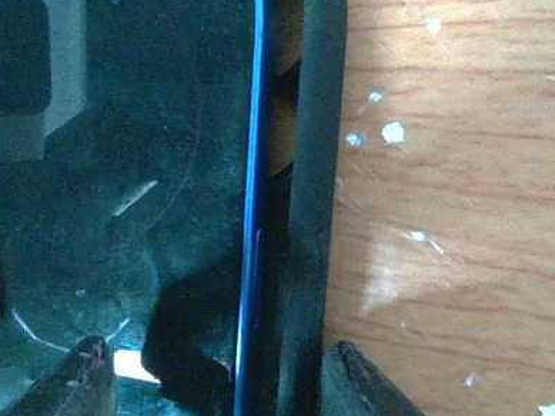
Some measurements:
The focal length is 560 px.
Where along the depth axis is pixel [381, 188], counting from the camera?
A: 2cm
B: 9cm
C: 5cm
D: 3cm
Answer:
B
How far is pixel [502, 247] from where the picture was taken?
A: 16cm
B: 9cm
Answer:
B
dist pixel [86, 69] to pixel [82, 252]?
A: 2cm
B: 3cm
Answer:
B
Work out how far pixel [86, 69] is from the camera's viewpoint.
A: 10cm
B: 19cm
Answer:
A
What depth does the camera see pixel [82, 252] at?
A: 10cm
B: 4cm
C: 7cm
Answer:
A
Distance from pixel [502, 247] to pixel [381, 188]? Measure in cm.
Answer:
2cm
